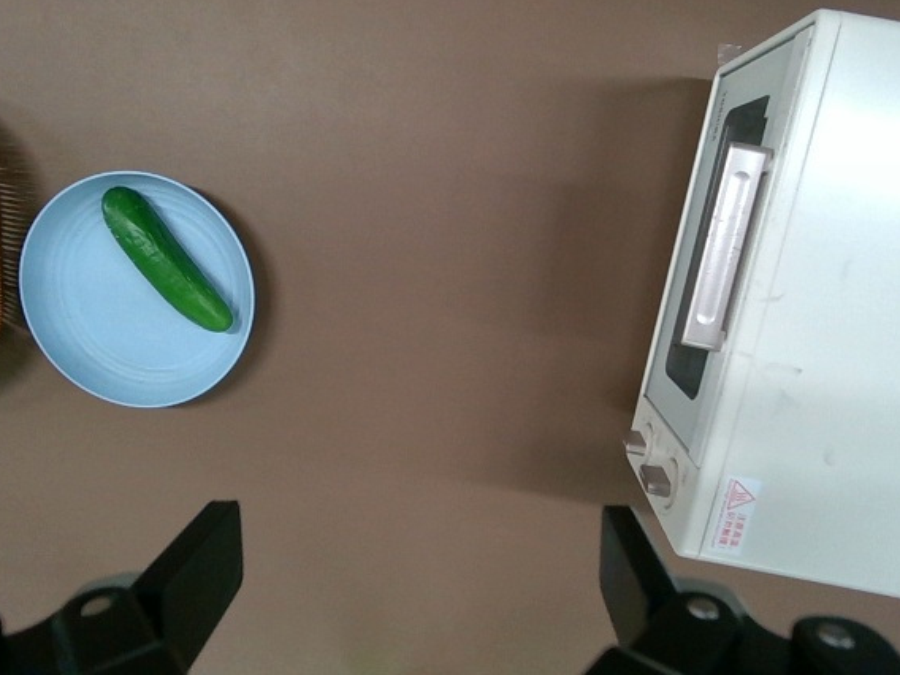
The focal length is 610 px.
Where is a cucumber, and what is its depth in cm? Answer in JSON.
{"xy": [135, 224], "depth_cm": 55.1}
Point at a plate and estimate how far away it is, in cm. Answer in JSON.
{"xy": [106, 330], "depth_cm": 60.0}
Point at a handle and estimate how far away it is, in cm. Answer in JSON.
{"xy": [747, 160], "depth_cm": 38.2}
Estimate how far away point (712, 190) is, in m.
0.437
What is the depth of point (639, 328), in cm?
59.3
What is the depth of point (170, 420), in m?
0.620
